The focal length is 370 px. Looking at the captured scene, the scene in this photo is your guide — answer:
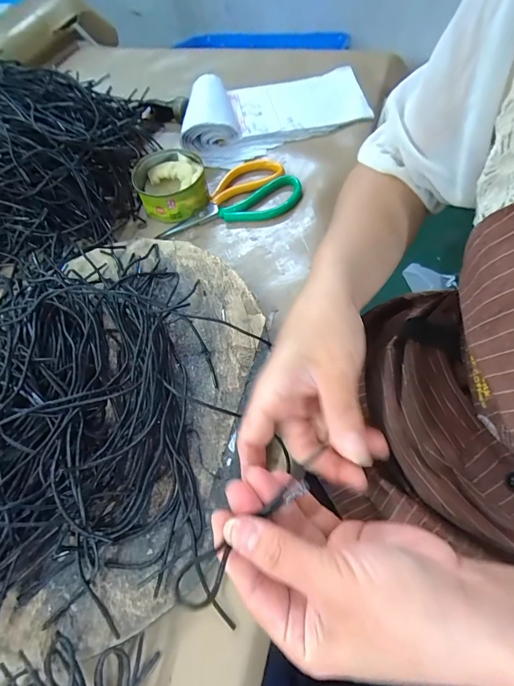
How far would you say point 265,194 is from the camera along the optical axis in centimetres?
43.8

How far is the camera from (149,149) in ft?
1.604

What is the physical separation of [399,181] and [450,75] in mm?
81

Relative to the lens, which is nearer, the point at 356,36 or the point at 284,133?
the point at 284,133

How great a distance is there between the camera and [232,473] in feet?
0.897

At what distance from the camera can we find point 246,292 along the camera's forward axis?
354mm

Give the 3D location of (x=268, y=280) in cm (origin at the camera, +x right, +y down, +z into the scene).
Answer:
(1.2, -6.4, 37.8)

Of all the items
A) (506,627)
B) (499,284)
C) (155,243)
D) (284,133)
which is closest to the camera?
(506,627)

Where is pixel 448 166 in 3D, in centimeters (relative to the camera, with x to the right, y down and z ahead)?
(14.4, -13.3, 27.5)

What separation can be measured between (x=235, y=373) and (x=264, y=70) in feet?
1.795

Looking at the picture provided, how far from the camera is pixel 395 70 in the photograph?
0.557 m

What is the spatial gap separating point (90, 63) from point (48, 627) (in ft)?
2.555

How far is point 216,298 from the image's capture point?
35.5cm

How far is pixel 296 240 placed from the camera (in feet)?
1.309

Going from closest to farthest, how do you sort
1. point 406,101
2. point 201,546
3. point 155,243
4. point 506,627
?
point 506,627
point 201,546
point 406,101
point 155,243

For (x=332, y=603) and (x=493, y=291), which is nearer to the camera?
(x=332, y=603)

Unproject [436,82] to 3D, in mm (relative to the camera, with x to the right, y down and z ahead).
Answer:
(131, -189, 266)

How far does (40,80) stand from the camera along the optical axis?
14.88 inches

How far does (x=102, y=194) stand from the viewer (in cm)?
40.6

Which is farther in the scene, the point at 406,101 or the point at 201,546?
the point at 406,101

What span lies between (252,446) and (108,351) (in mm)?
179

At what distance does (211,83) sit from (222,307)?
35.2 cm

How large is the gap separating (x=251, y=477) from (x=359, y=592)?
7.1 cm
